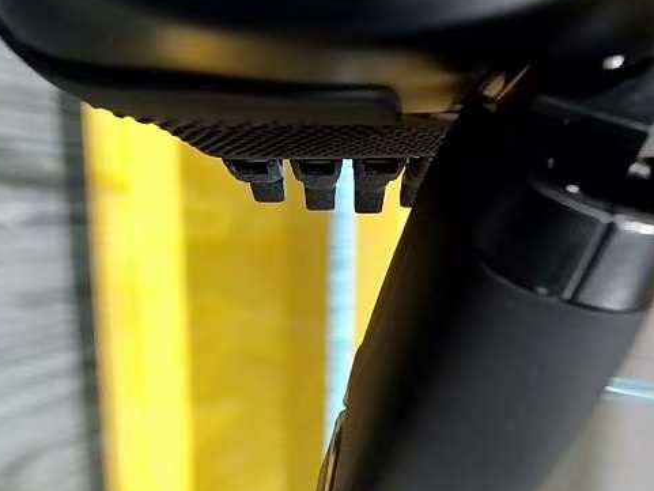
Prompt: How far does point 642,176 lie from the point of view of this shot?
A) 3.3 centimetres B) 4.9 centimetres
Response: B)

Prompt: How far does point 492,435 lie from the point of view of this shot?
A) 10.7 centimetres B) 6.1 centimetres
Response: B)

Prompt: How far does point 430,396 lie from the point of view of this shot?
A) 6.2 centimetres B) 4.1 centimetres
Response: A)

Prompt: How far does point 265,139 lie from the point of view of this shot?
A) 8.5 centimetres B) 17.9 centimetres
Response: A)

Prompt: How far does point 70,407 lie from the point of view of this shot?
A) 129.6 centimetres B) 92.1 centimetres C) 65.5 centimetres
Response: C)

Prompt: How far does point 185,355 lie from the point of view of this shot?
A) 37.7 centimetres B) 55.9 centimetres
Response: B)

